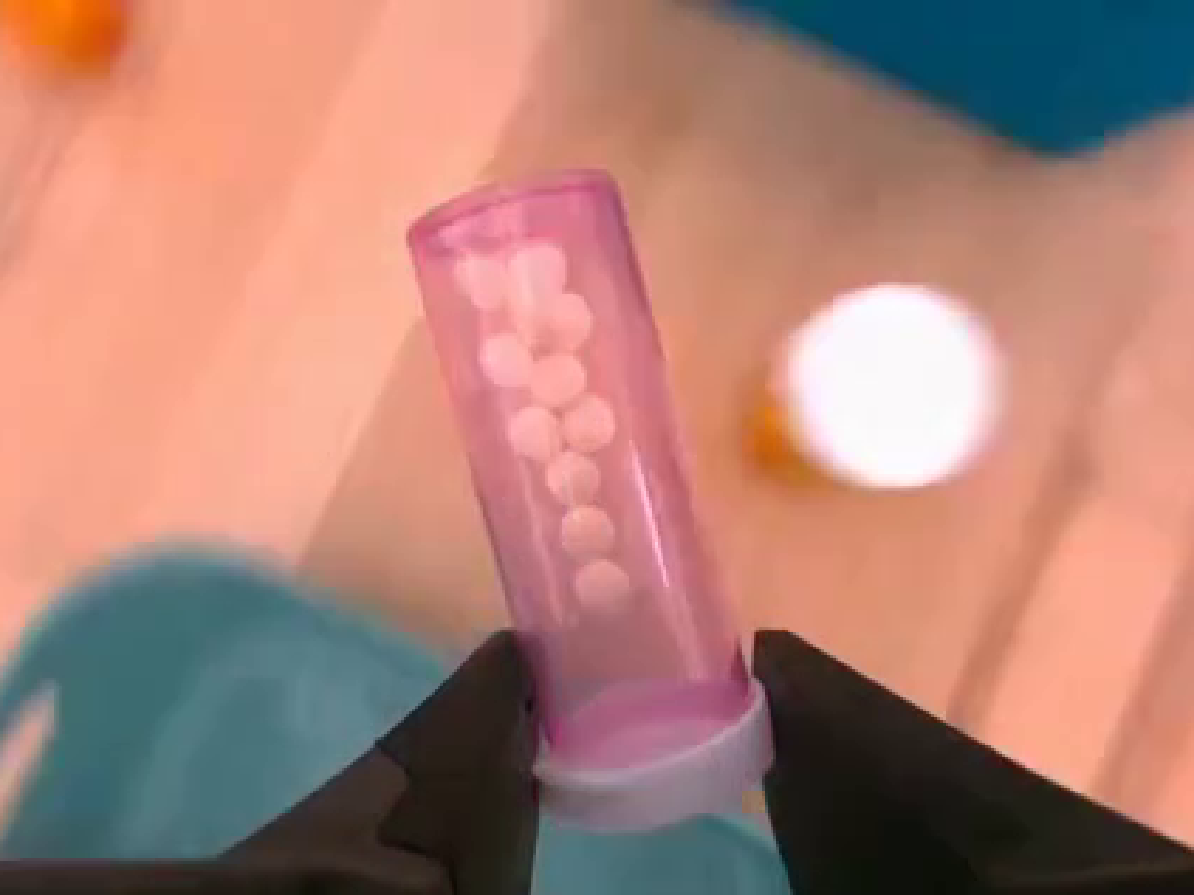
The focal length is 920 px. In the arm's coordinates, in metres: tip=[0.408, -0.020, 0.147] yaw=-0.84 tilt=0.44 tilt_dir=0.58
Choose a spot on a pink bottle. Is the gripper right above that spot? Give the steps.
Pink bottle: pixel (577, 484)
Where the gripper would land: (653, 675)
Gap right in the picture ≈ -0.010 m
Gap up in the picture ≈ 0.022 m
Picture right, in the arm's axes = (cos(yaw), sin(yaw)) = (cos(-0.84), sin(-0.84)) = (0.667, -0.745)
Picture up, in the arm's axes = (-sin(yaw), cos(yaw)) = (0.745, 0.667)
Move = gap right × picture right + gap up × picture up = -0.010 × (0.667, -0.745) + 0.022 × (0.745, 0.667) = (0.010, 0.022) m
Goal = tip + move = (0.408, -0.020) + (0.010, 0.022) = (0.418, 0.002) m
Length of the move = √(0.010² + 0.022²) = 0.024 m
Lined up (within 0.02 m)? 0.024 ≥ 0.02, so no
